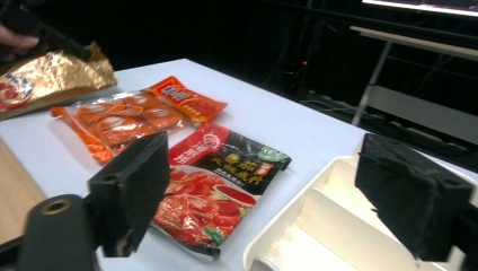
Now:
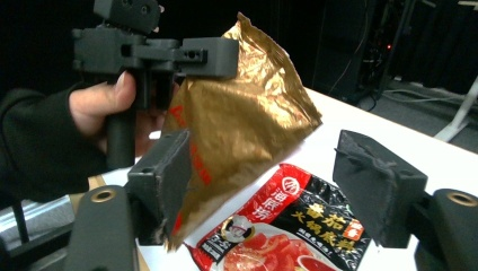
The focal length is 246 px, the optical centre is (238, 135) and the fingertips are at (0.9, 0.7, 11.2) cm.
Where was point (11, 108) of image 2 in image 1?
out of view
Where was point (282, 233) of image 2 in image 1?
[201, 170]
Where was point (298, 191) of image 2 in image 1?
[218, 145]
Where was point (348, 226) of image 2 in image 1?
[259, 167]
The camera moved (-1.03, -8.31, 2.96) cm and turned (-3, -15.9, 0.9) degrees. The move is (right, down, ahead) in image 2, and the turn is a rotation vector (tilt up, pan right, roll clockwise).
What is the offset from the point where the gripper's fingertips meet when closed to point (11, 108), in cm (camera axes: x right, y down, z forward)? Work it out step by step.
Match in image 1: out of view, so can't triangulate
Depth ≈ 21.4 cm
Right of the camera ≈ -19.9 cm
Down from the camera ≈ -2.3 cm
From the fingertips = (right, down, depth) - fingertips = (-19.9, -2.3, 21.4) - (0.9, 0.7, 11.2) = (-20.8, -3.0, 10.2) cm
Between the fingers? no
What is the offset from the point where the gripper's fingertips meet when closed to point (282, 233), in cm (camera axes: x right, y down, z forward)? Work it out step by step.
Match in image 1: (201, 170)
Lens distortion: small
With the camera's turn undone = (201, 170) rotated by (3, 15.9, -0.9) degrees = (270, 157)
Parallax in y = 157 - 233 = -76 px
Pixels from centre = 157 - 135 = 22 px
Depth = (focal length × move down - pixels from centre × move ahead) / parallax = (246 × (-8.31) - 22 × 2.96) / (-76) = (-2044.26 - 65.12) / (-76) = -2109.38 / (-76) = 27.8 cm
Right of the camera = (x - centre x) × depth / focal length = (282 - 238) × 27.8 / 246 = 5.0 cm
Down from the camera = (y - centre y) × depth / focal length = (233 - 135) × 27.8 / 246 = 11.1 cm
From the fingertips = (right, down, depth) - fingertips = (5.0, 11.1, 27.8) - (0.9, 0.7, 11.2) = (4.1, 10.4, 16.6) cm
Between the fingers? no
